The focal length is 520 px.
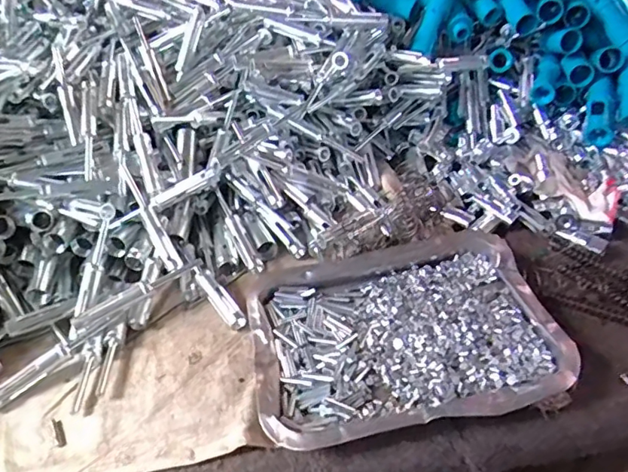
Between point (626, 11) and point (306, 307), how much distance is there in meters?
0.58

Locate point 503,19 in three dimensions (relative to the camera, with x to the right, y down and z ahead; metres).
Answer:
(0.256, -0.291, 0.696)

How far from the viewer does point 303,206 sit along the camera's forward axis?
0.59 meters

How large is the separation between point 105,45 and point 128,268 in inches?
12.46

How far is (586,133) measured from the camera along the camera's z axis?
642 millimetres

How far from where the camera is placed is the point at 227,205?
61.5 cm

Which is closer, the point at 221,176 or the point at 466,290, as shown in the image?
the point at 466,290

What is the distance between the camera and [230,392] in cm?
44.3

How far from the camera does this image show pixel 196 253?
0.58m

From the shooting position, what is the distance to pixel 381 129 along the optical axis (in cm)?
67.5

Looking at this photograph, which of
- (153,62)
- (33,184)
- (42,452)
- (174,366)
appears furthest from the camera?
(153,62)

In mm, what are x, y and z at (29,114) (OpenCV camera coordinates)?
(-340, -145, 616)

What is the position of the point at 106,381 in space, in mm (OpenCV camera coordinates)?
(-184, 129, 457)

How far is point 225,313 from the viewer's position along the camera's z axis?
0.50 m

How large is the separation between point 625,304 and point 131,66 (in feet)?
2.00

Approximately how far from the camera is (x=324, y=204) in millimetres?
617

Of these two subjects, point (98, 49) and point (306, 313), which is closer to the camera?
point (306, 313)

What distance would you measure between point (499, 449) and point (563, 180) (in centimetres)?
32.1

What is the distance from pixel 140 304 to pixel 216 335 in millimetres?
84

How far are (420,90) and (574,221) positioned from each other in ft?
0.82

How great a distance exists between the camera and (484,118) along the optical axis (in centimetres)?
69.0

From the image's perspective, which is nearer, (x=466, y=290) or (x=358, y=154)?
(x=466, y=290)

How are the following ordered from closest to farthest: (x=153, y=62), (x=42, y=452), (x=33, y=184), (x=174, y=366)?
(x=42, y=452), (x=174, y=366), (x=33, y=184), (x=153, y=62)
